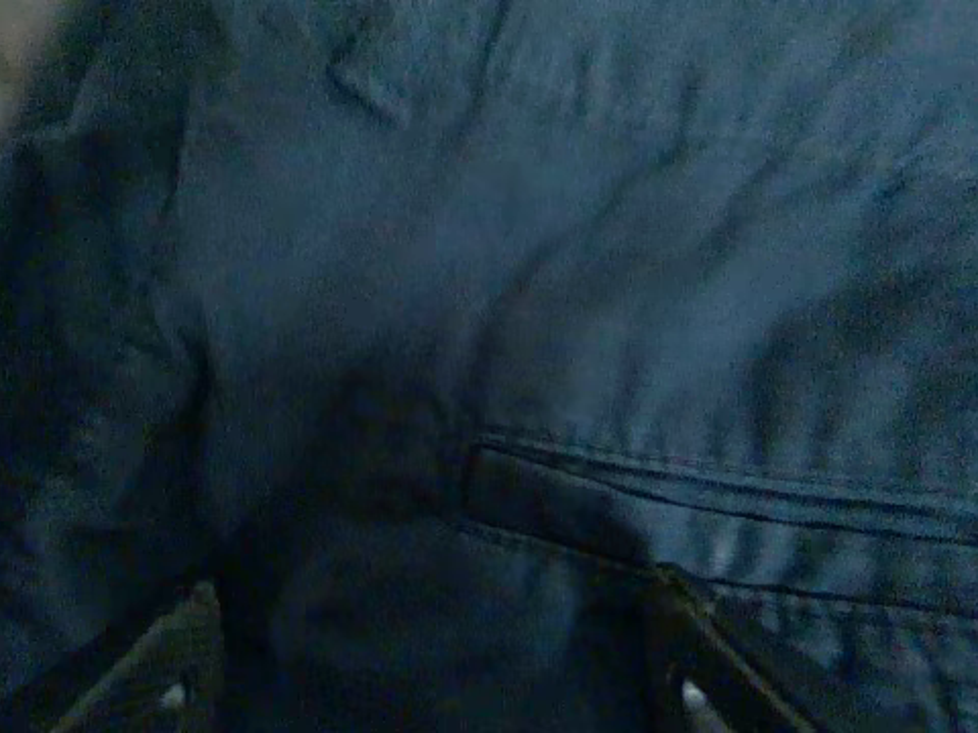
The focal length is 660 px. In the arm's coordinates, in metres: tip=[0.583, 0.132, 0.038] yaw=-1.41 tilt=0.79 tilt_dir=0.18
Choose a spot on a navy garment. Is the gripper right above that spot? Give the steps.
Navy garment: at (469, 304)
Where the gripper would land: (430, 601)
Offset right in the image ~ 0.006 m
Offset up in the image ~ 0.049 m
Image right, in the arm's axes = (cos(yaw), sin(yaw)) = (cos(-1.41), sin(-1.41)) = (0.160, -0.987)
Image up, in the arm's axes = (-sin(yaw), cos(yaw)) = (0.987, 0.160)
Move = offset right * image right + offset up * image up = 0.006 * (0.160, -0.987) + 0.049 * (0.987, 0.160) = (0.049, 0.002) m
Goal = tip + move = (0.583, 0.132) + (0.049, 0.002) = (0.632, 0.134) m
Length of the move = sqrt(0.049**2 + 0.002**2) = 0.049 m
Lined up (within 0.02 m)? 0.049 >= 0.02, so no
